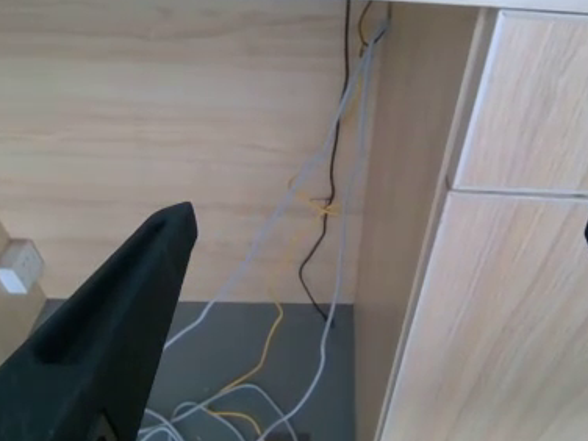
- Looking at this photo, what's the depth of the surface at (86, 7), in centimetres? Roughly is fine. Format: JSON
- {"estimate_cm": 83}
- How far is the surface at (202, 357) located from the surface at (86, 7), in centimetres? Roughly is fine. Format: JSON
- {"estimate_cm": 72}
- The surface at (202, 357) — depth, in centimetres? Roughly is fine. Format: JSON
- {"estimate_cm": 119}
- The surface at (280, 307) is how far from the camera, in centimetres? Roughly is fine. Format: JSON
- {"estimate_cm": 126}
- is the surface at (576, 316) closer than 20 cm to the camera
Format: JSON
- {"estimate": false}
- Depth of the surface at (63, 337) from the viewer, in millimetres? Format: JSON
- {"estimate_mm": 93}
